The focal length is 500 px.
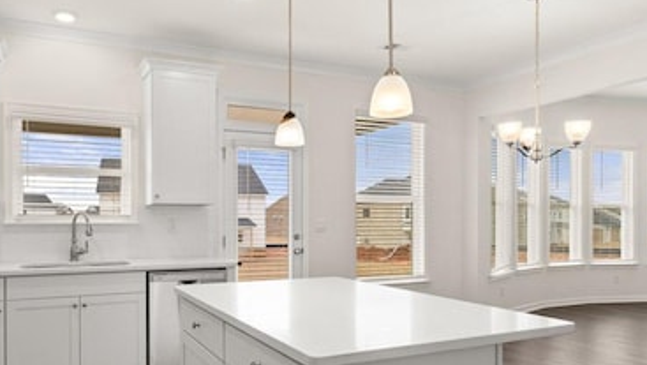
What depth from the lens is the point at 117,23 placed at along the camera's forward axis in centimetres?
384

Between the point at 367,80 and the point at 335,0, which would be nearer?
the point at 335,0

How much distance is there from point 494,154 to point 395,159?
5.48ft

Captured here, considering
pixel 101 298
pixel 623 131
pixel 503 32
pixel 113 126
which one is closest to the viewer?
pixel 101 298

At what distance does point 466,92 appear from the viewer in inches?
249

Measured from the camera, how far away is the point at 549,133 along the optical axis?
24.9 feet

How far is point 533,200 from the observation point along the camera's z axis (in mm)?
7370

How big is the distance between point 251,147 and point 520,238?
14.0 ft

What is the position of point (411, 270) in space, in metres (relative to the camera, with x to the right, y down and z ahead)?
(0.95, 1.01, 5.83)

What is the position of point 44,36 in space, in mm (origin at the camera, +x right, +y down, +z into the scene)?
(-2219, -1169, 3756)

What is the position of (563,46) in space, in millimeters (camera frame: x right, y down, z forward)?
(2108, -1206, 5107)

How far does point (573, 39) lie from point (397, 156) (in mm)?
1864

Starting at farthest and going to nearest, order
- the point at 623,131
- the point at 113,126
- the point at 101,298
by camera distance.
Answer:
the point at 623,131 → the point at 113,126 → the point at 101,298

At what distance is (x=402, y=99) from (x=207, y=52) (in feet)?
9.42

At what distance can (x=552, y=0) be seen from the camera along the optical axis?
13.4 ft

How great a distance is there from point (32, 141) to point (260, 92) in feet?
6.82

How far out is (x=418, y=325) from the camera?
5.35 ft

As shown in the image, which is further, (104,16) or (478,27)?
(478,27)

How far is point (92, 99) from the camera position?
3916 mm

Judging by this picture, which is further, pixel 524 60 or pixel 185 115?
pixel 524 60

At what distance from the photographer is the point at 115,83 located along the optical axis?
4023 mm

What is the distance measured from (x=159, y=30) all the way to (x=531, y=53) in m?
3.52

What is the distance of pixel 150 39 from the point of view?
418 centimetres
